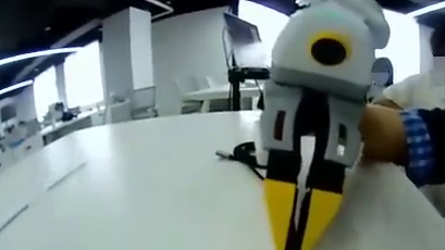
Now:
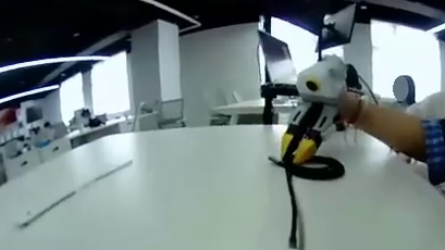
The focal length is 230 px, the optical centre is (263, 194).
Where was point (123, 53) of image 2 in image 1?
[95, 43]
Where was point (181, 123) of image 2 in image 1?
[153, 111]
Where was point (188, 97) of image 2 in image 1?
[160, 84]
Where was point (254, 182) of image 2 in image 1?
[200, 187]
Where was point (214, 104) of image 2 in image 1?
[186, 90]
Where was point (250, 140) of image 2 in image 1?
[210, 132]
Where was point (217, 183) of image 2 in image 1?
[160, 190]
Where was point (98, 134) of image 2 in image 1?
[70, 128]
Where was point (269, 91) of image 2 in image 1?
[236, 76]
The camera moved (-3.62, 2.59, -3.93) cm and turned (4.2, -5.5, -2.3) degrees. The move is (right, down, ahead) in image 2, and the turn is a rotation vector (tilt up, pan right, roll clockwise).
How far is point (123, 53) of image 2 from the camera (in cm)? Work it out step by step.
Match in image 1: (95, 43)
Lens distortion: too large to triangulate
Estimated depth ≈ 433.7 cm
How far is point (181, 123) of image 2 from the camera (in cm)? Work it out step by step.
Match in image 1: (153, 111)
Lens distortion: too large to triangulate
Estimated depth ≈ 324.3 cm
